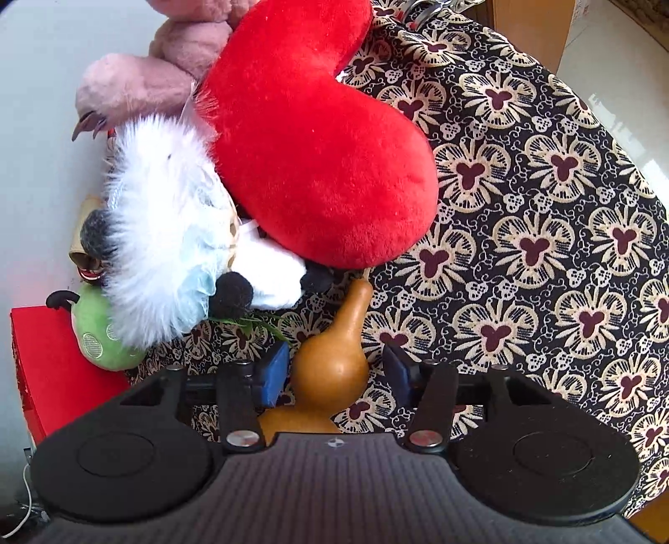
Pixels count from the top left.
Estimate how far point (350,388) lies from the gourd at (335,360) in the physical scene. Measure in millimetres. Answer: 13
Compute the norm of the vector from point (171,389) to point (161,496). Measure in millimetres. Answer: 39
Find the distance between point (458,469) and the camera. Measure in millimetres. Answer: 48
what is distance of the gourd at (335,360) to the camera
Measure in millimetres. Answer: 118
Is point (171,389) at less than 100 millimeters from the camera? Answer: yes
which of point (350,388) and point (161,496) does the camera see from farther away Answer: point (350,388)
